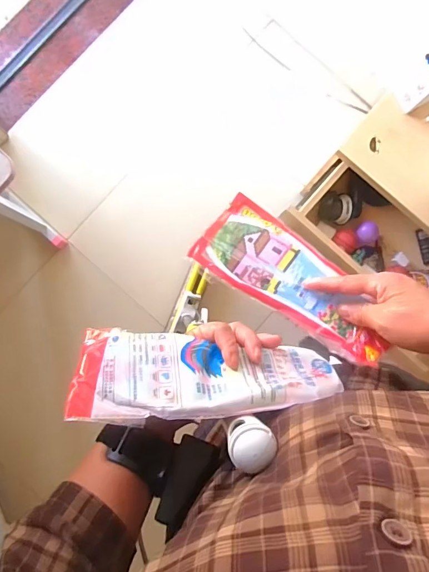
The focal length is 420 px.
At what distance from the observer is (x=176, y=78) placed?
1.328 meters

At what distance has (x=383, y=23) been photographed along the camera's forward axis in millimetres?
1102

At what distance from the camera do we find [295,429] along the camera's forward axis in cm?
30.2

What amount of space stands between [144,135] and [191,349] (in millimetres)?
1126

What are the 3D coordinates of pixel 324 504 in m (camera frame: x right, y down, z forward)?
(0.054, 0.108, 0.205)

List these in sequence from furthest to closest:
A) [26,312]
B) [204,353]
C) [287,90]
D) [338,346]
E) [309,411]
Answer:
[26,312] > [287,90] > [338,346] > [204,353] > [309,411]

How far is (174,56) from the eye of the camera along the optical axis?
1337mm

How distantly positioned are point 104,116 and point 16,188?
0.371m

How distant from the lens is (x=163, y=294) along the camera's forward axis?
1.293 meters

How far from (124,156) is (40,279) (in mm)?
481

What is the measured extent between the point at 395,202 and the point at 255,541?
819mm

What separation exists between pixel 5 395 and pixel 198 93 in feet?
4.196

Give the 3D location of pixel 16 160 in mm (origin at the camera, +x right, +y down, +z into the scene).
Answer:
(-639, -405, 1350)

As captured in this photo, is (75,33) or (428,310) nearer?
(428,310)

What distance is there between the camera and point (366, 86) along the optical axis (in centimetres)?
122.9

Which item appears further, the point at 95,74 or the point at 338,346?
the point at 95,74

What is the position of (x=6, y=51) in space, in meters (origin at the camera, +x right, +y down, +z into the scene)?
(-0.668, -0.755, 1.343)

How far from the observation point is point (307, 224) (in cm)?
91.2

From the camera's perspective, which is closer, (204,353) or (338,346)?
(204,353)

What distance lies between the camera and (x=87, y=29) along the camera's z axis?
1341mm

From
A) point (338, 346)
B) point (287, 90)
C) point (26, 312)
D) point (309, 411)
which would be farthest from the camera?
point (26, 312)

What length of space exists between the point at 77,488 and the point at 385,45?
4.185ft

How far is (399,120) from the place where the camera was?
86.7cm
